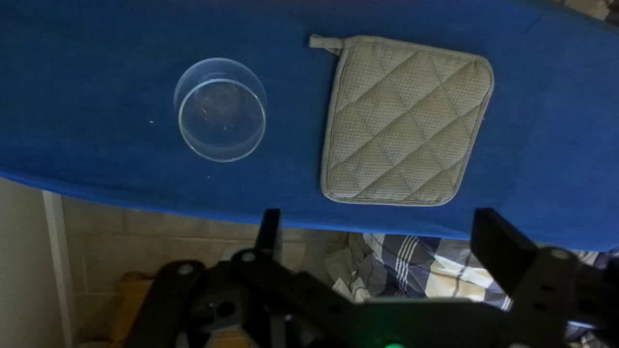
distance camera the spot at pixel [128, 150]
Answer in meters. 0.390m
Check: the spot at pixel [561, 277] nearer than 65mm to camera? No
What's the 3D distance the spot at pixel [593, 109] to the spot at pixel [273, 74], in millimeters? 455mm
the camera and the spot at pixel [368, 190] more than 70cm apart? No
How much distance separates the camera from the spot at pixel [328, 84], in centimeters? 41.0cm
